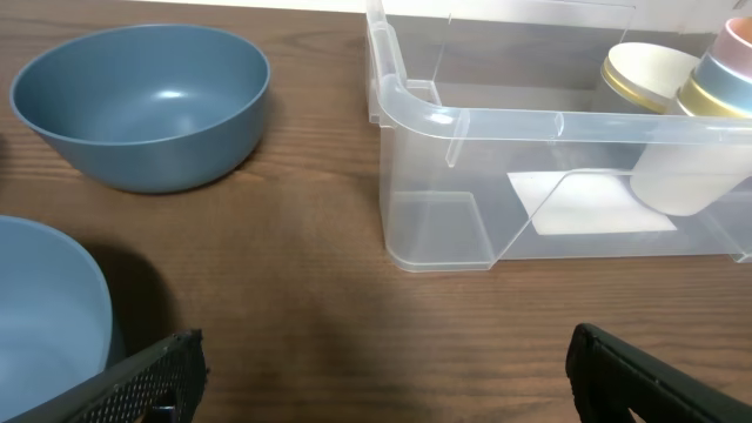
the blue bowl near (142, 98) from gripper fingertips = 35.5 centimeters
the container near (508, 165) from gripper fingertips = 12.0 centimeters
